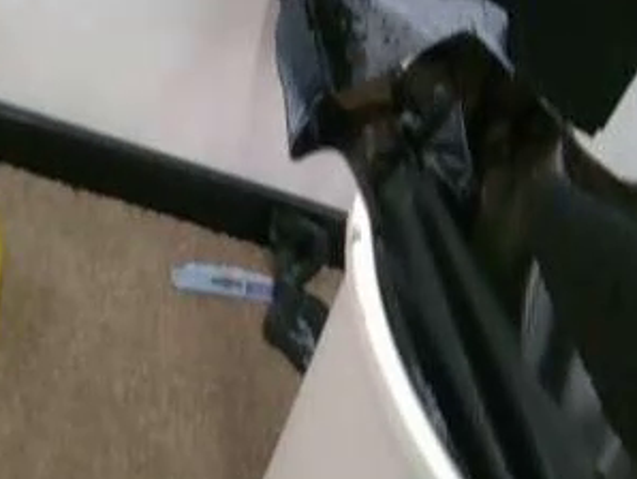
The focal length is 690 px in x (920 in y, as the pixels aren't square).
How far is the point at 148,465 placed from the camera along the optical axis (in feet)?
1.70

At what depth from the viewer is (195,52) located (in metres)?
0.59

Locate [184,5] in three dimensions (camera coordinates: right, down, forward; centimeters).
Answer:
(-11.0, -14.6, 56.3)

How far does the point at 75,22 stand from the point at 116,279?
172 mm

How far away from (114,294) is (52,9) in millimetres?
191

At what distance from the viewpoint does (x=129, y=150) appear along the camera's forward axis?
62.3 centimetres

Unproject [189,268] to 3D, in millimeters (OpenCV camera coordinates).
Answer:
(-120, 21, 640)

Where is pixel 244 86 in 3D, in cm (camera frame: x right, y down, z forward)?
(-6.5, -10.2, 61.3)

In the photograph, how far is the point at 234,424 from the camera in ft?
1.89

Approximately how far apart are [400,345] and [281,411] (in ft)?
1.09

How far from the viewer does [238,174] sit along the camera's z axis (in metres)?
0.67

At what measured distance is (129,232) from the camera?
0.63 metres

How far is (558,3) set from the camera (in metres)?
0.57

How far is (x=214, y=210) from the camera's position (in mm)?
671

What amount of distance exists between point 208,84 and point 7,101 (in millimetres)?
182

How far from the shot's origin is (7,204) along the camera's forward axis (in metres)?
0.58
